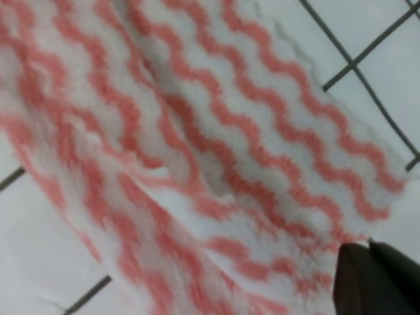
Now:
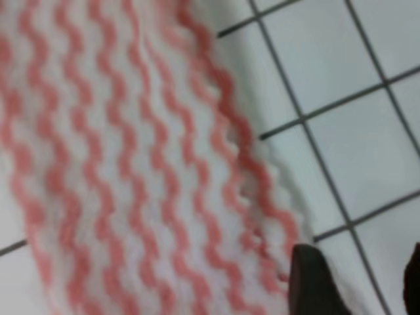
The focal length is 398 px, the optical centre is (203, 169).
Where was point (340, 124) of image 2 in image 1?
out of view
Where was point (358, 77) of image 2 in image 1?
out of view
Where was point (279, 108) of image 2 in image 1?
out of view
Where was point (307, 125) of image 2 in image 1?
out of view
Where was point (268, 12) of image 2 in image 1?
out of view
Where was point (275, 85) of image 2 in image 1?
out of view
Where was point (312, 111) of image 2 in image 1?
out of view
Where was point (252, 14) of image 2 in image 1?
out of view
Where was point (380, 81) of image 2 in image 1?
out of view
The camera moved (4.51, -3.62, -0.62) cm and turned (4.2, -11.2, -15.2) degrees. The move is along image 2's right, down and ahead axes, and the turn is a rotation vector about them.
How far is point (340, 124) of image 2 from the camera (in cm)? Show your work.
Match in image 1: out of view, so can't triangulate
Depth by eye ≈ 15.8 cm
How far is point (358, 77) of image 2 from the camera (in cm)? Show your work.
Match in image 1: out of view, so can't triangulate
Depth by eye ≈ 16.0 cm
